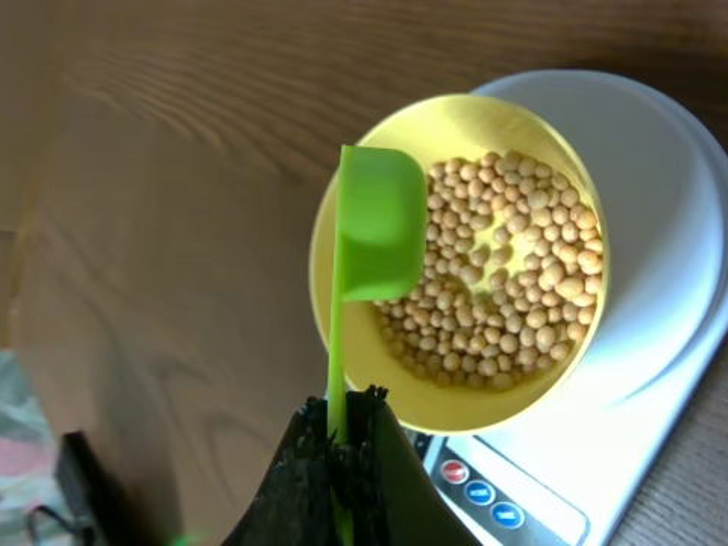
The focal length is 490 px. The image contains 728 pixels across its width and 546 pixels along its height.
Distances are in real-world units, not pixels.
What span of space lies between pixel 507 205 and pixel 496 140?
2.6cm

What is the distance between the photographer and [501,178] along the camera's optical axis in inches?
7.89

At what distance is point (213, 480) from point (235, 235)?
200 mm

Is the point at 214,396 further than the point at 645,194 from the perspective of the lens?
Yes

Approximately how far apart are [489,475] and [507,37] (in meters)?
0.212

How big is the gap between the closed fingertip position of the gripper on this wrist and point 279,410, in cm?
26.3

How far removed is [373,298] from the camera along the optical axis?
133mm

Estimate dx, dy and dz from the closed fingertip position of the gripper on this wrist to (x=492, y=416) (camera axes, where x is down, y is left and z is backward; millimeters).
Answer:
(13, -49, -73)

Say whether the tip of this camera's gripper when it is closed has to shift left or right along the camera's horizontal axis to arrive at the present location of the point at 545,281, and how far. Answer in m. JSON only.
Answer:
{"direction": "right", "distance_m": 0.073}

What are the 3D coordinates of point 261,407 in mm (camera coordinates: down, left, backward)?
(99, 76, -359)

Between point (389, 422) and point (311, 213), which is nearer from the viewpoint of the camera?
point (389, 422)

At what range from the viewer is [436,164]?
0.212 m

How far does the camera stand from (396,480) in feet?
0.214

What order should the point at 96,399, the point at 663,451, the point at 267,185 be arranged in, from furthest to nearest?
the point at 96,399 > the point at 267,185 > the point at 663,451

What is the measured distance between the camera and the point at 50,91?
0.713 m

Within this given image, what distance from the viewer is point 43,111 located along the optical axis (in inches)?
28.24

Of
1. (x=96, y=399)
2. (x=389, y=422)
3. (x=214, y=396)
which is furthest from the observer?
(x=96, y=399)

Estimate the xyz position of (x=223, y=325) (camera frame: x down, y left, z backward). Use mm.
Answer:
(43, 114, -394)

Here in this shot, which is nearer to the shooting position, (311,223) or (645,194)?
(645,194)

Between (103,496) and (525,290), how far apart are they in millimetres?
515

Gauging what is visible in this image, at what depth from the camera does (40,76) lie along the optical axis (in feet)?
2.288

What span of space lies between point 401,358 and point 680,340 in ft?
0.327

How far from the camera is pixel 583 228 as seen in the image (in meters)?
0.179

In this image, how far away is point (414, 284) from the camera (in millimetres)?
134

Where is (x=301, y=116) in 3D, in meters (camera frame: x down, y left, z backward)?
(-0.111, 0.045, -0.347)

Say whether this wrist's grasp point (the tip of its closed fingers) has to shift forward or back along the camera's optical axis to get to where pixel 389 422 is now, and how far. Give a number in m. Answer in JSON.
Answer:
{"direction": "back", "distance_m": 0.017}

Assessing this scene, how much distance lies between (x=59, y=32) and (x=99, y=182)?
30.5cm
